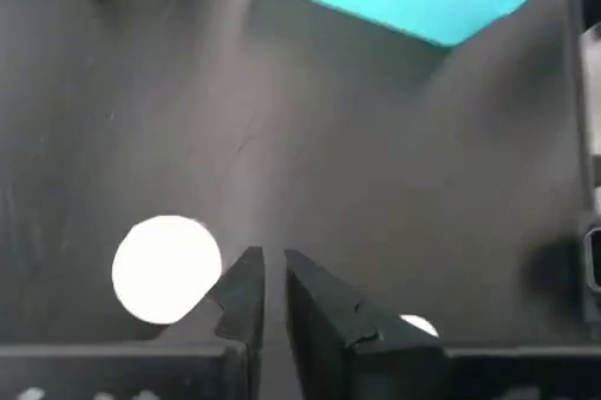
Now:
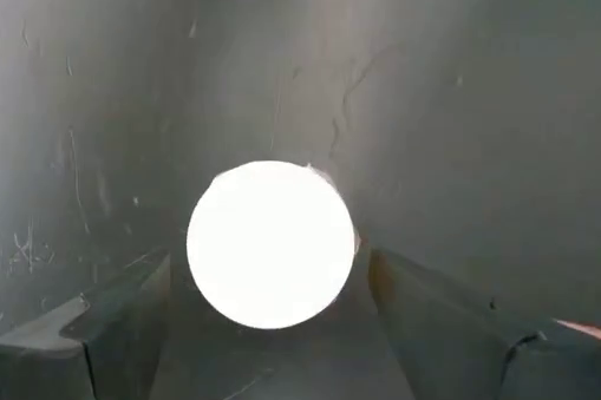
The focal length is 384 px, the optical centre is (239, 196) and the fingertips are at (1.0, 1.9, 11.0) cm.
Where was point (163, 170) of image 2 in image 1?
[87, 220]
